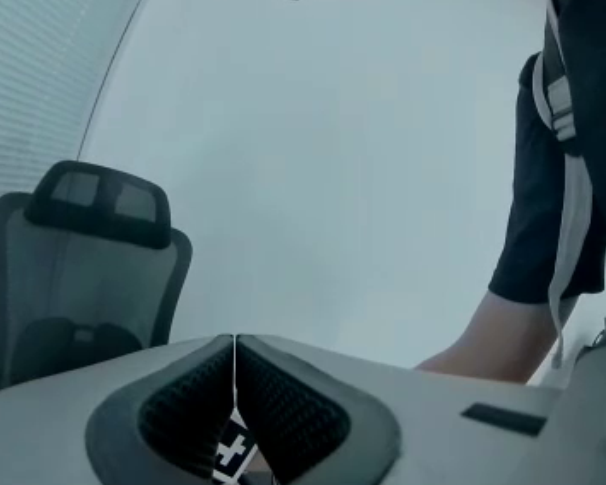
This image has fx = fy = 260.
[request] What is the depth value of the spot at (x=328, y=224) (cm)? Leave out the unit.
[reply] 92.0
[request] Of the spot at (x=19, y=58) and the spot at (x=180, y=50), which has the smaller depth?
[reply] spot at (x=19, y=58)
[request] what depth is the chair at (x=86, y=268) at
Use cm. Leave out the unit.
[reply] 49.1
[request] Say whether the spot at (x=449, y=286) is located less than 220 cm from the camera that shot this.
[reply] Yep.
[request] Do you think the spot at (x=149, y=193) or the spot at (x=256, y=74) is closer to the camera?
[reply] spot at (x=149, y=193)
